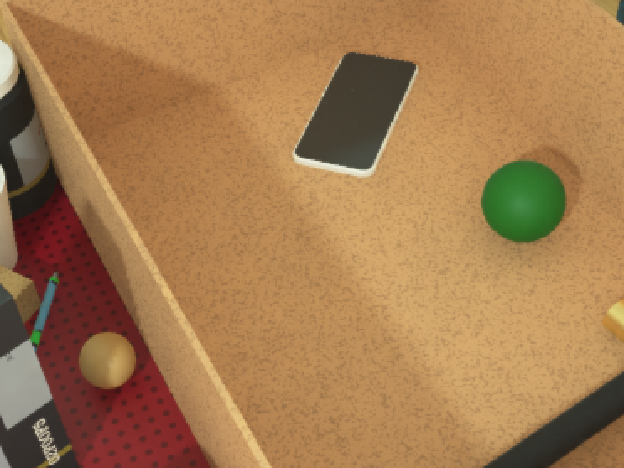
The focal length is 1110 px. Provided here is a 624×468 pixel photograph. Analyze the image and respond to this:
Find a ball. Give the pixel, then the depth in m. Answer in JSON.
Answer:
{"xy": [524, 202], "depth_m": 0.873}

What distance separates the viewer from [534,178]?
87.7 centimetres

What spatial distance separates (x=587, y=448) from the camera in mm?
787

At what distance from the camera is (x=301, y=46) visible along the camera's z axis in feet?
3.567

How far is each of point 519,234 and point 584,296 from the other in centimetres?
7.0

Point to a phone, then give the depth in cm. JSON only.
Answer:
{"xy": [356, 114], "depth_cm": 102.4}

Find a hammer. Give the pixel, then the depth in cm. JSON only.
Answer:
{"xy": [547, 447], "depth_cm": 76.1}

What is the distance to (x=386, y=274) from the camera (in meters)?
0.904

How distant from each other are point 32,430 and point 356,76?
1.604ft

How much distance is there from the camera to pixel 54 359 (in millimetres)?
863

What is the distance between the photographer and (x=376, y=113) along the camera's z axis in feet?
3.359

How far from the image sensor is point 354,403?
2.692 ft

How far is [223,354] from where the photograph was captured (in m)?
0.856

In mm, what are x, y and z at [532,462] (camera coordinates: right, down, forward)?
(149, 154, 755)

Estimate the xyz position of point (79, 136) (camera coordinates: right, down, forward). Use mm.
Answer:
(-165, -69, 784)
